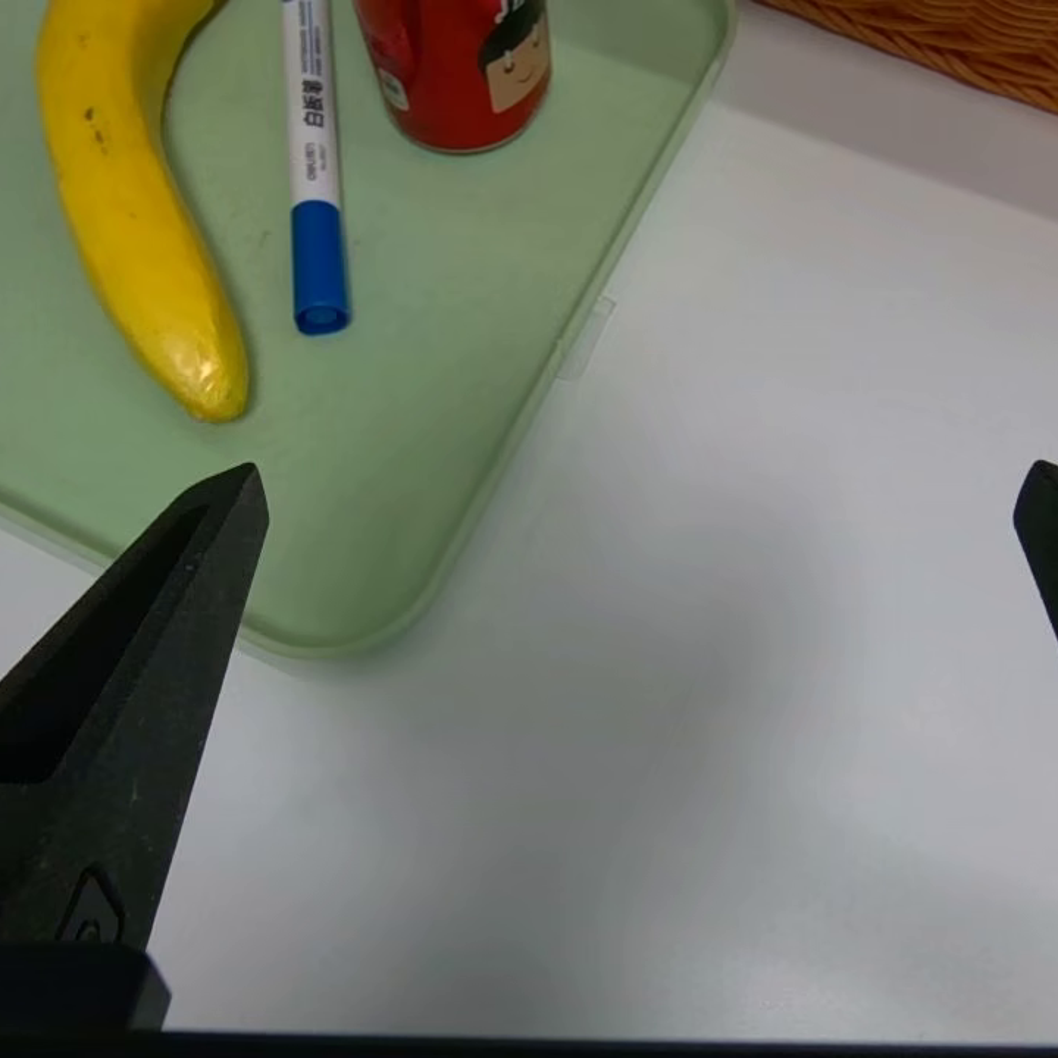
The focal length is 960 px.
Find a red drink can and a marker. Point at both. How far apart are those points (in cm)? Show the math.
Red drink can: pixel (460, 49), depth ≈ 26.8 cm
Marker: pixel (322, 303), depth ≈ 27.8 cm
Difference in the image plane ≈ 8.1 cm
Depth difference = 27.8 − 26.8 = 1.0 cm
Total distance = √(difference in the image plane² + depth difference²) = √(8.1² + 1.0²) = 8.2 cm
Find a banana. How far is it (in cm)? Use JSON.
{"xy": [153, 262], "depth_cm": 26.2}
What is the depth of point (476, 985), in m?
0.231
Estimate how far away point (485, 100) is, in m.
0.287
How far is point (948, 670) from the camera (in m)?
0.253
